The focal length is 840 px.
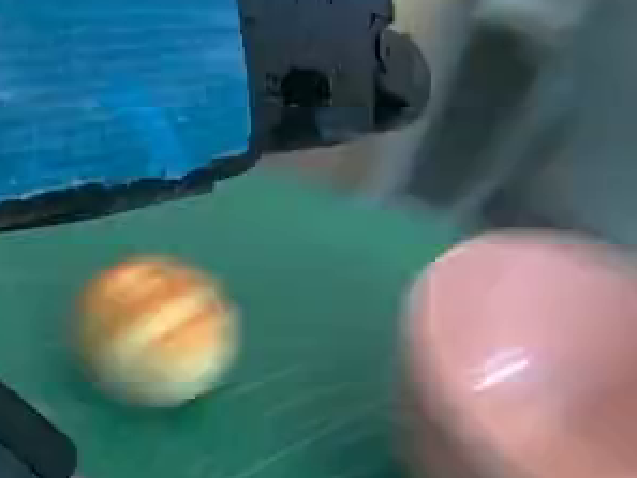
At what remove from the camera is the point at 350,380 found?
0.460m

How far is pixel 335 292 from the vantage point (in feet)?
1.683

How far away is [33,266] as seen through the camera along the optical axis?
0.451 meters

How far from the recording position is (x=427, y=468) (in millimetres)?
366

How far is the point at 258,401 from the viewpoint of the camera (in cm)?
42.7

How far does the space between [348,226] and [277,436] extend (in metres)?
0.194

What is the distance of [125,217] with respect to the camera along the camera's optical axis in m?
0.507

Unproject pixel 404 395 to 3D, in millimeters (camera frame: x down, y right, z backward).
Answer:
(71, 38, -379)

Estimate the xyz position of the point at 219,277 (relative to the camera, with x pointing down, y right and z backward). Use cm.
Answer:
(2.3, -5.8, -49.2)

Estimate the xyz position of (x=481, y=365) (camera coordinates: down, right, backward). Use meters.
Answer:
(0.071, 0.090, -0.471)

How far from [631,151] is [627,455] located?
2.622 feet

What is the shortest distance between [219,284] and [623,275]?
0.222m

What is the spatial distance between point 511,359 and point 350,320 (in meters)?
0.094

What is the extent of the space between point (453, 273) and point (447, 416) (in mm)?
101

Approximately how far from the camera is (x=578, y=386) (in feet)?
1.572

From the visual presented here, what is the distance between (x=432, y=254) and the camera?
1.882 feet

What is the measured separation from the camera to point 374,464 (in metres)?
0.419
